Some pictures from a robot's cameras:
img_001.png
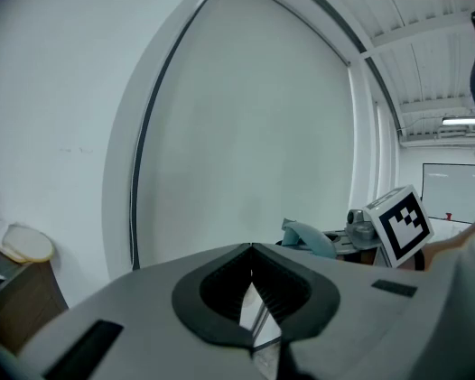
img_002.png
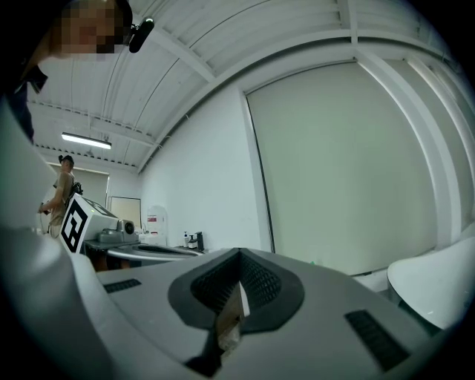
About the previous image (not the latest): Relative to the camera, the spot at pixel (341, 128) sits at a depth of 88cm.
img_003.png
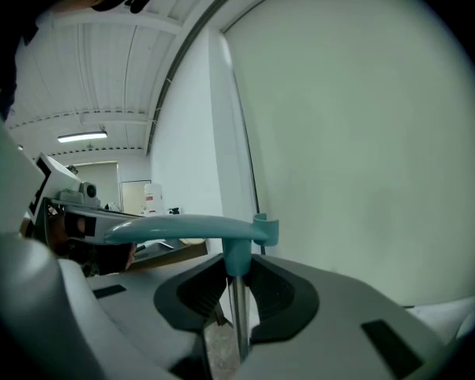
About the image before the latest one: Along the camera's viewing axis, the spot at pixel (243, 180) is 88cm out.
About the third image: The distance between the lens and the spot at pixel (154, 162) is 239cm.
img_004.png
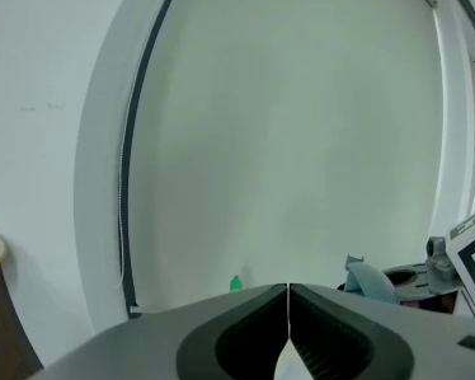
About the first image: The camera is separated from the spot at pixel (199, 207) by 57cm.
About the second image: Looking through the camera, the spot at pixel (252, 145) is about 101cm away.
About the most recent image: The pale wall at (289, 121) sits 57cm from the camera.
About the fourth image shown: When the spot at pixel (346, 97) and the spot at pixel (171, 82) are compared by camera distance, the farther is the spot at pixel (346, 97).
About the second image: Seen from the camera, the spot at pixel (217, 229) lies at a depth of 97cm.
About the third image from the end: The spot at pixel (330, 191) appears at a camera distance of 69cm.
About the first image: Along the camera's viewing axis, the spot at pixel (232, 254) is 9cm out.
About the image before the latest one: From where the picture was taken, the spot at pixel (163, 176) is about 157cm away.
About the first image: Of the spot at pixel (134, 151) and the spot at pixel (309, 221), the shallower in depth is the spot at pixel (134, 151).
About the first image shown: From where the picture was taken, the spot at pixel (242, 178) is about 62cm away.
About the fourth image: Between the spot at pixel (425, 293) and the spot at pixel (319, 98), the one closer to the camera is the spot at pixel (425, 293).
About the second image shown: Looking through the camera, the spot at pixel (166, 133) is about 198cm away.
